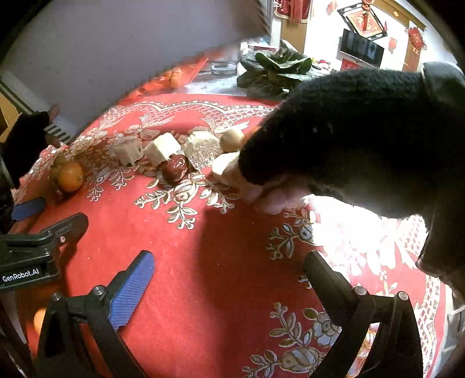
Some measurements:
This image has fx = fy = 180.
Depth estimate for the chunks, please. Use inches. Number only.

5.7

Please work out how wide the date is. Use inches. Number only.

1.1

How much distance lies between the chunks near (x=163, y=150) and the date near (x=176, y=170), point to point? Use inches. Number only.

0.9

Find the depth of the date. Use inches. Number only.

5.7

